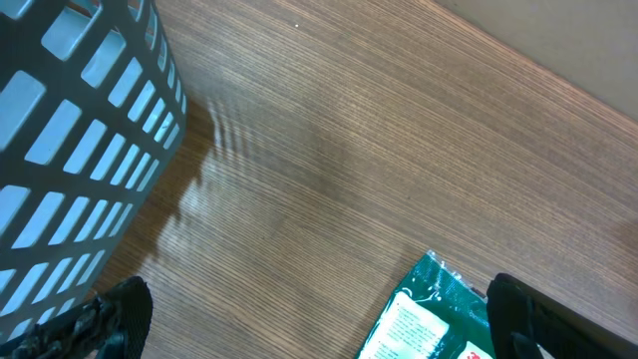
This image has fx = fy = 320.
* **lens-to-point (315, 229) distance:** 30 centimetres
* **more distant of point (45, 269) / point (461, 37):** Point (461, 37)
* **estimated depth of point (587, 182):** 34 centimetres
* **3D dist point (257, 31) to point (587, 182):** 38 centimetres
* **depth at point (567, 60):** 33 centimetres
* **sensor-to-point (257, 31) distance:** 33 centimetres
